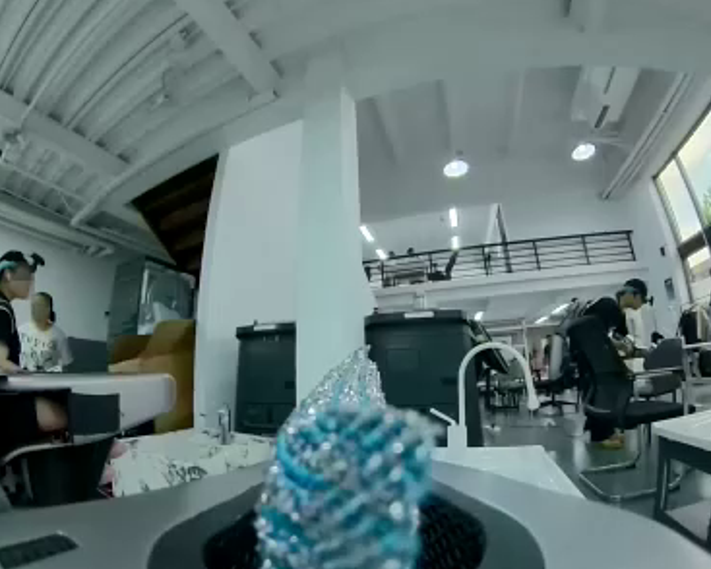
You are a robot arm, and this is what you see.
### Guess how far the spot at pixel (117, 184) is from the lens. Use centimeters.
217.8 cm

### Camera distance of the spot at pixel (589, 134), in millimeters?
4087 mm

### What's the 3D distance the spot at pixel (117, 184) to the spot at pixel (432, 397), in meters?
3.028 m

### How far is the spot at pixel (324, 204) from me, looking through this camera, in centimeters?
125.5 cm

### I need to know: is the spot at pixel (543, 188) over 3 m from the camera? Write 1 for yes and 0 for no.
1

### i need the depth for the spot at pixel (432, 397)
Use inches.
47.5 in

